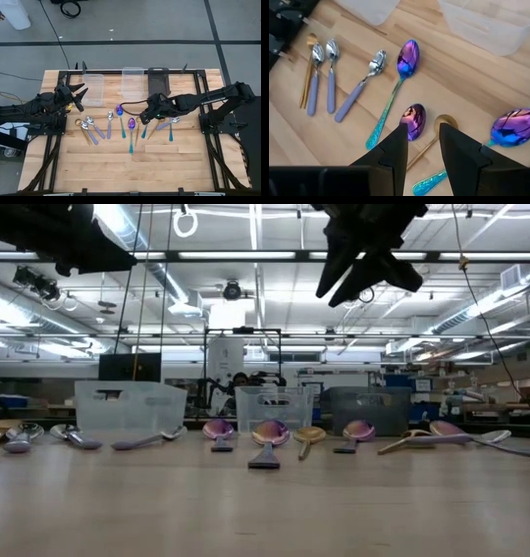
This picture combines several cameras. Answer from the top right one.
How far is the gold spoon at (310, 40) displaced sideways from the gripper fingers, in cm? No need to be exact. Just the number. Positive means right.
-24
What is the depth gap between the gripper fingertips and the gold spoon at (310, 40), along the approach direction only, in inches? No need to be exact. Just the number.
13
